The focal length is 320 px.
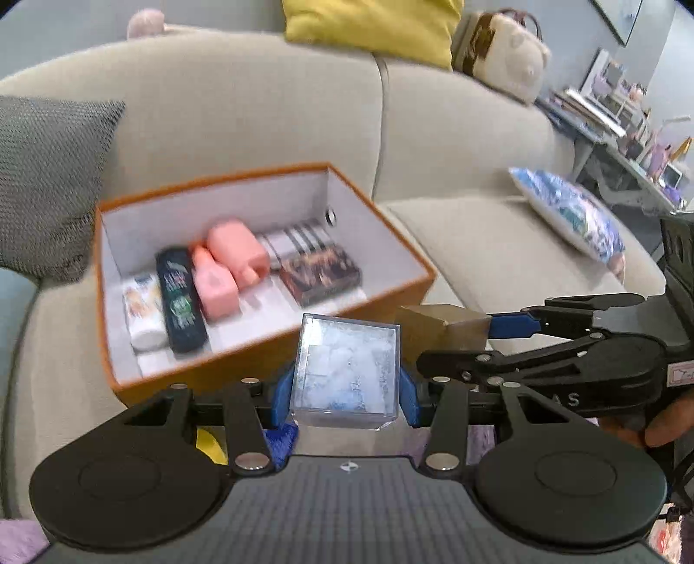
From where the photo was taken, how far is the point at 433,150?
2.081 feet

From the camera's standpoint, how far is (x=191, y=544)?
0.117 feet

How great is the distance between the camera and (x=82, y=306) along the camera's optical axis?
29.8 cm

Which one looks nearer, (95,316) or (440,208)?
(95,316)

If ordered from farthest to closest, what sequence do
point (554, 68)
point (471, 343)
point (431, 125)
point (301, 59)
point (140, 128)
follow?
point (554, 68) > point (431, 125) > point (301, 59) > point (140, 128) > point (471, 343)

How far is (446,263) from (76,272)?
563 millimetres

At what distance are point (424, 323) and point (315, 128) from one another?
1.427 ft

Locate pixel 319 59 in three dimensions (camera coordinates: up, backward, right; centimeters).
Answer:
(39.2, -44.5, -5.2)

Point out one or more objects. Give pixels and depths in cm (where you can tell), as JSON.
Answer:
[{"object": "clear cube", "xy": [344, 373]}, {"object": "pink bottles", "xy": [231, 264], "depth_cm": 34.2}]

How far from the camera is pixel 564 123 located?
79.1 centimetres

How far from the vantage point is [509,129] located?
70.9cm

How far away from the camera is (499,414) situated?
0.084 m

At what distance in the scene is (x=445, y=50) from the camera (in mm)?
566

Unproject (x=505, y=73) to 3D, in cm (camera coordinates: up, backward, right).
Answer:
(57.3, -63.6, 41.1)

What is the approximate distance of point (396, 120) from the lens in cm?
56.5

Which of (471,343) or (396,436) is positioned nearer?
(471,343)

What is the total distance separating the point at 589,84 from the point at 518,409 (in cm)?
157.0

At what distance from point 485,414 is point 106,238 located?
0.366 m
